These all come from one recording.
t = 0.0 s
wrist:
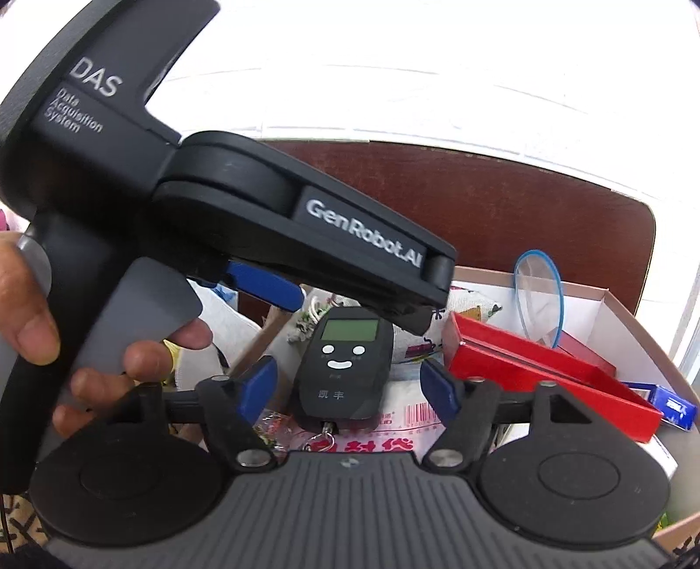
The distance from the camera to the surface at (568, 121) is 0.291 meters.
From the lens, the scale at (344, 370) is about 0.167 meters away.
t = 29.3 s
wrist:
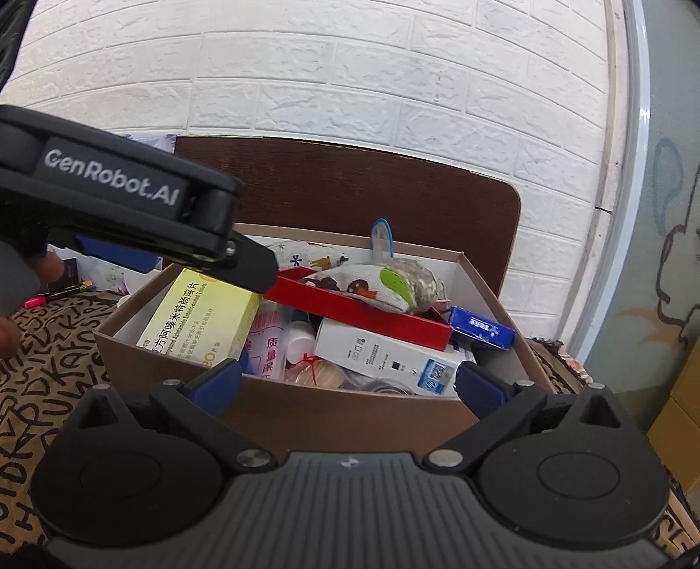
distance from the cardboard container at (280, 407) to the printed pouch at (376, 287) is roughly 0.100 meters
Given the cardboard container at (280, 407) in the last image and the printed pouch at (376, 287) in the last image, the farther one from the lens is the printed pouch.
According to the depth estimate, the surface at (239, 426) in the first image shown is 0.067 meters from the camera.
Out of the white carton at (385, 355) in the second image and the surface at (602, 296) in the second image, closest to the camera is the white carton at (385, 355) in the second image.
